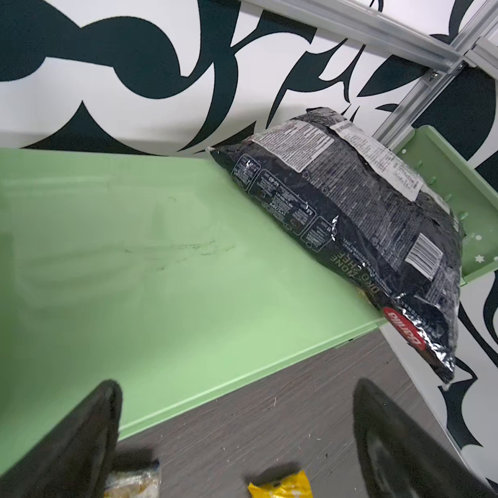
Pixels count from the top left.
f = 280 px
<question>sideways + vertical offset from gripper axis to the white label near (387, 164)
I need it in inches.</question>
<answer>6.8 inches to the right, 0.7 inches up</answer>
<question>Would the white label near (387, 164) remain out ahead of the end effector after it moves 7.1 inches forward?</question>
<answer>yes</answer>
